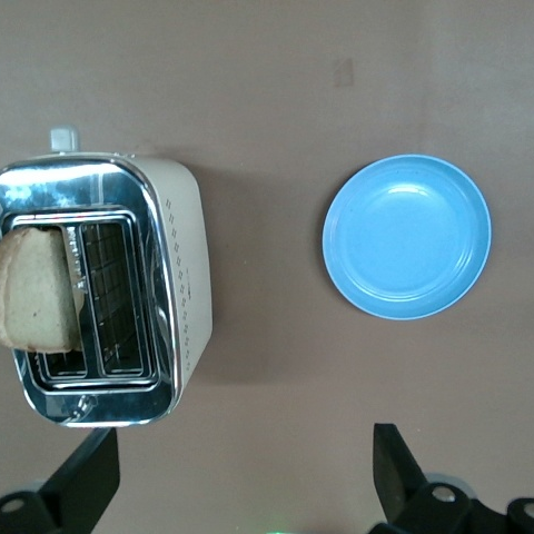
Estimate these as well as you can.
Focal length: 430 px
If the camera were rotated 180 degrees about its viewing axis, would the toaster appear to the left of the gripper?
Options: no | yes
no
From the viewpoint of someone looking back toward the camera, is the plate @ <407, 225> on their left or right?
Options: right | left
left
